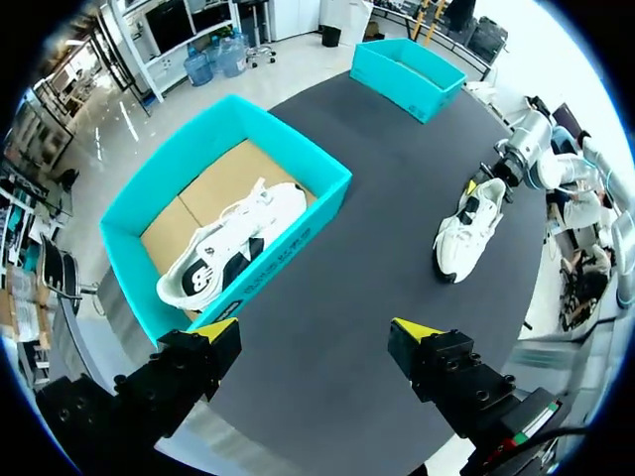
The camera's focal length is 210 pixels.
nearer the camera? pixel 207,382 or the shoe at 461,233 It looks like pixel 207,382 is nearer.
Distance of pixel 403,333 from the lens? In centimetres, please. 10cm or so.
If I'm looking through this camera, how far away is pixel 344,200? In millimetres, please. Pixel 344,200 sits about 418mm away.
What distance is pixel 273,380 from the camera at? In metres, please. The camera is 0.32m from pixel 273,380.
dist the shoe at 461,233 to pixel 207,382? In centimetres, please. My estimate is 45cm.
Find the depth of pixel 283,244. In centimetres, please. Estimated at 26cm.
